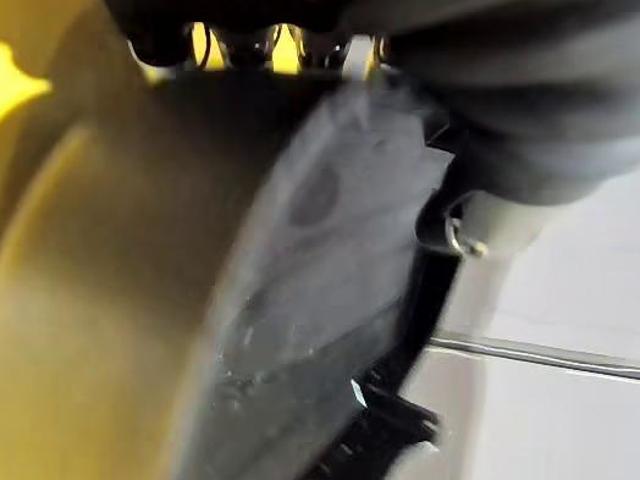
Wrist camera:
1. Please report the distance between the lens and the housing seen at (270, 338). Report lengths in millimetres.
88 mm
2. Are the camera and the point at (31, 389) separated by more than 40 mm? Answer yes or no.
Yes
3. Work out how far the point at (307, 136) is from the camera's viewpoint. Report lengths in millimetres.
70 mm
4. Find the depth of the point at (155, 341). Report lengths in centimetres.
6.3 cm
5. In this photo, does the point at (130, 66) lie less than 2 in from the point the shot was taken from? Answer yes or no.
No
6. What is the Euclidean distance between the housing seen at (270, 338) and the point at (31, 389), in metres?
0.048 m
